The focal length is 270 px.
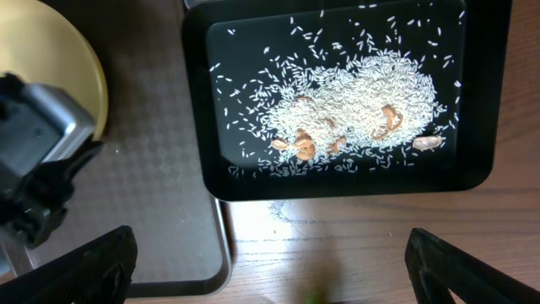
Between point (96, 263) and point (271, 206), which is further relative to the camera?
point (271, 206)

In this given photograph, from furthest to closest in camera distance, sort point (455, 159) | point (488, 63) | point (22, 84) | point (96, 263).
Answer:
point (455, 159) → point (488, 63) → point (22, 84) → point (96, 263)

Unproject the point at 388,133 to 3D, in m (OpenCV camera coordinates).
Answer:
(0.124, -0.017, 0.280)

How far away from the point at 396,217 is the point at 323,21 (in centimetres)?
22.7

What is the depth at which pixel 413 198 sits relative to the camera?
0.304 m

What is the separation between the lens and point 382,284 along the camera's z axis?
0.335m

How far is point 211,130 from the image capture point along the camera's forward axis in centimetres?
29.6

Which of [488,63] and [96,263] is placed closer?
[96,263]

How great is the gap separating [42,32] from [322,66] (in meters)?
0.294

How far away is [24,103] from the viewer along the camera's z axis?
166 millimetres

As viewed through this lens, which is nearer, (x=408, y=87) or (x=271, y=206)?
(x=408, y=87)

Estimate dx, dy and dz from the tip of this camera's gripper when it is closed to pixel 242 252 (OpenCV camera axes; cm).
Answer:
(-3.1, 9.3, 24.7)

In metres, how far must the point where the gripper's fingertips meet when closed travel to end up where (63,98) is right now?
0.174

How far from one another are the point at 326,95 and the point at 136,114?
209mm

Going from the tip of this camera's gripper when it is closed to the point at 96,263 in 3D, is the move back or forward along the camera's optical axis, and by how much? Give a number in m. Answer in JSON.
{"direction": "back", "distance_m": 0.022}

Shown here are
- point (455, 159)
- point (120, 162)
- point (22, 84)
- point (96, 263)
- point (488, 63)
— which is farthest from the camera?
point (120, 162)

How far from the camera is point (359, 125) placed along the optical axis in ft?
0.924

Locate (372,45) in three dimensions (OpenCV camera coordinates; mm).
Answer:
(102, -102, 264)

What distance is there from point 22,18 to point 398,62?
1.259 feet

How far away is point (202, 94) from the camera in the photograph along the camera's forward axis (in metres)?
0.284

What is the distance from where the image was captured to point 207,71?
28.6 centimetres

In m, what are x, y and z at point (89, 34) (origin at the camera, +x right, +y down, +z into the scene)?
(-0.190, -0.124, 0.288)

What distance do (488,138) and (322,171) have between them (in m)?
0.155

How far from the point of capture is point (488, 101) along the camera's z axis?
24.2cm

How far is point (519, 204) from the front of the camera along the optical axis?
0.294m

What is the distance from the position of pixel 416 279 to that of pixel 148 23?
0.309 meters

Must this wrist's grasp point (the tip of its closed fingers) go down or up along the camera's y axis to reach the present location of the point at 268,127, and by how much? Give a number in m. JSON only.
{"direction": "up", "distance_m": 0.059}
